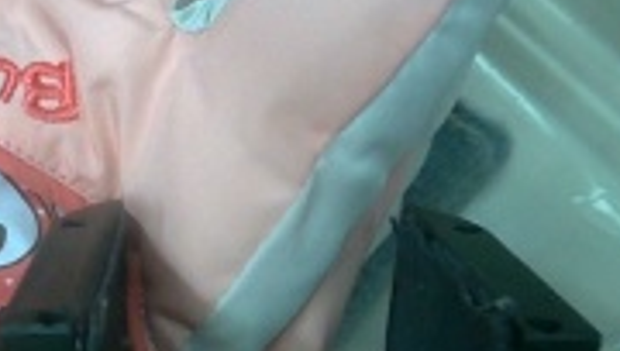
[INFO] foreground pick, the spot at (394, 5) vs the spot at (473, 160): the spot at (394, 5)
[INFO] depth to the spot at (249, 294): 3.4 inches
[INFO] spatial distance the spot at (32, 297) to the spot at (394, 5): 2.0 inches
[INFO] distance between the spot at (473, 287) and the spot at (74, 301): 1.7 inches
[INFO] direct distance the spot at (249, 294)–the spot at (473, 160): 4.4 inches
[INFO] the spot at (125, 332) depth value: 3.4 inches
